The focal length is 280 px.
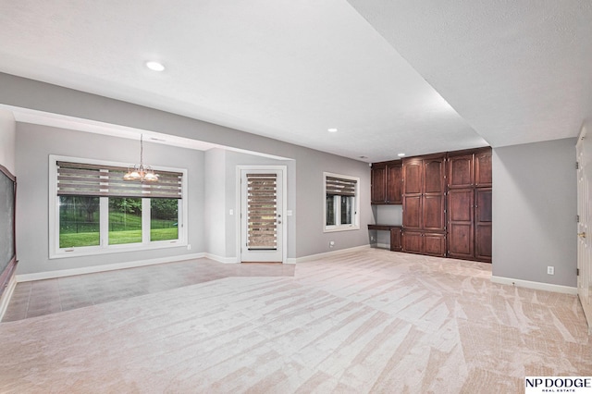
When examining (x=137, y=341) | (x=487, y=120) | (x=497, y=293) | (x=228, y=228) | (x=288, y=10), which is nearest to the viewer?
(x=288, y=10)

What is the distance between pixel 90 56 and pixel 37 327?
9.24 feet

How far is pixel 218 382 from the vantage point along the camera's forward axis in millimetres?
2029

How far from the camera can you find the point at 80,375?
212 centimetres

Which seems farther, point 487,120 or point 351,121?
point 351,121

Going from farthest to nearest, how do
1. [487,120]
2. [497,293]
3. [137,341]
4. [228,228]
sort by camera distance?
[228,228]
[497,293]
[487,120]
[137,341]

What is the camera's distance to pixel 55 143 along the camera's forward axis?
5000 mm

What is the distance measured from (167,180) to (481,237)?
721 cm

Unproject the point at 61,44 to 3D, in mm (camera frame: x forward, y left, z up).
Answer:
(2330, 1950, 1265)

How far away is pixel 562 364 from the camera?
2.23m

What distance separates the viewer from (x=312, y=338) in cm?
267

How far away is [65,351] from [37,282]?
3131mm

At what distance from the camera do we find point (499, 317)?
125 inches

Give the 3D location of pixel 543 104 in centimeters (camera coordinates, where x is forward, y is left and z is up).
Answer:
(276, -244, 91)

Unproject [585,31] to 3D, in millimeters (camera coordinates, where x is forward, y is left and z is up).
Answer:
(1562, -1617, 921)

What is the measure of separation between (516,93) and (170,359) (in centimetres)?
376

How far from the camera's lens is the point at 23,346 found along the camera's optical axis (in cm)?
257

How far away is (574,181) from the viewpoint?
4.04m

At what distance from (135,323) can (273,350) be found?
5.44 ft

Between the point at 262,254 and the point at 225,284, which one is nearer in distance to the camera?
the point at 225,284

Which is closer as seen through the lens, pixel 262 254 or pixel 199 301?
pixel 199 301

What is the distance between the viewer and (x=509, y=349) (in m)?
2.48

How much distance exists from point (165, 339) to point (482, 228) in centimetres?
652
